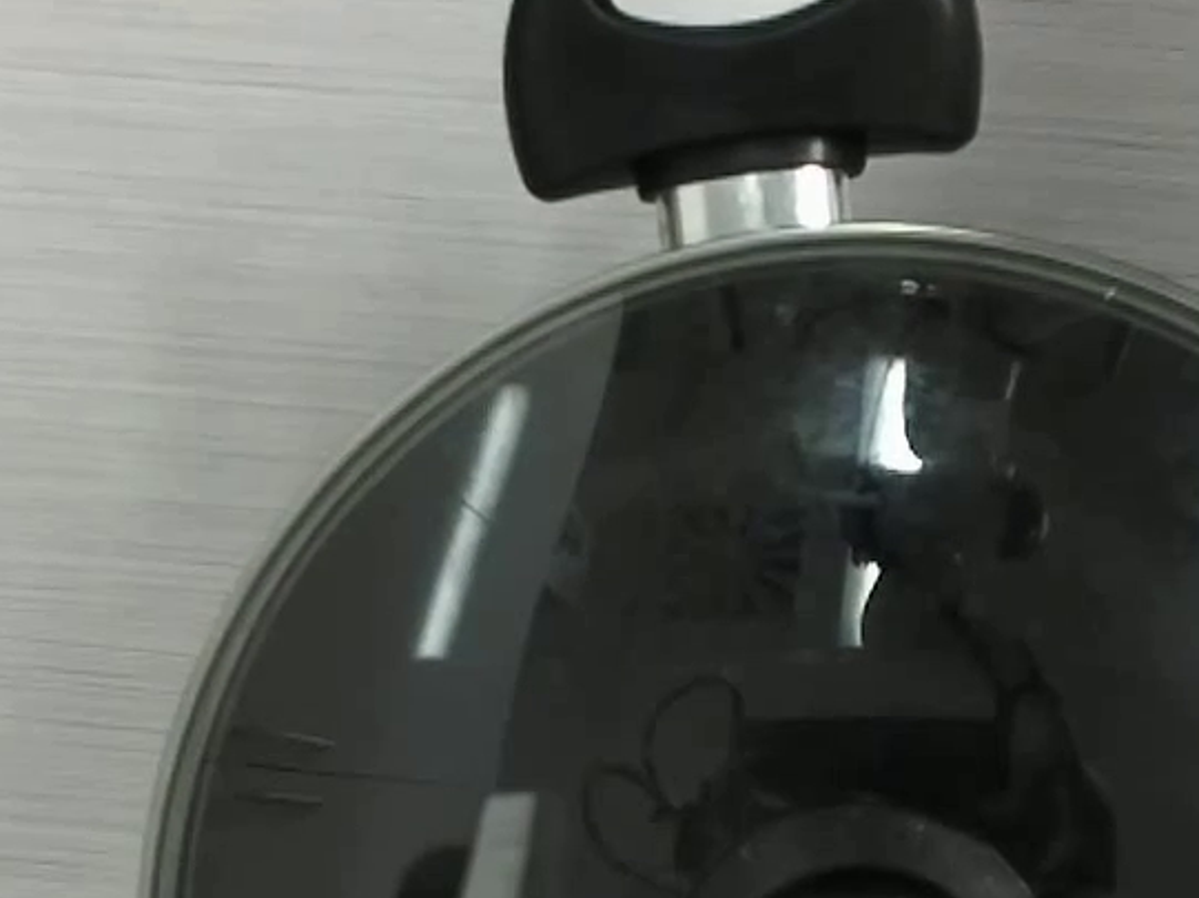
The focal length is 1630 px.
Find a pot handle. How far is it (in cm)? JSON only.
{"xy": [648, 105], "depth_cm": 27.8}
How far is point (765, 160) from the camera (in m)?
0.28
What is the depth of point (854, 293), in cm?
26.8
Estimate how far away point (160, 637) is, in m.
0.40
